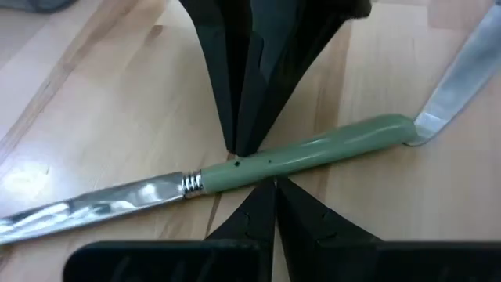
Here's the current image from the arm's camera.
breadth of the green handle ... 1.1 cm
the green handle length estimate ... 8.8 cm
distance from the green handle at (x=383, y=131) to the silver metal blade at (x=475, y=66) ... 6.5 cm
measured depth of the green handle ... 10.1 cm
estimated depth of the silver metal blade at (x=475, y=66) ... 12.0 cm
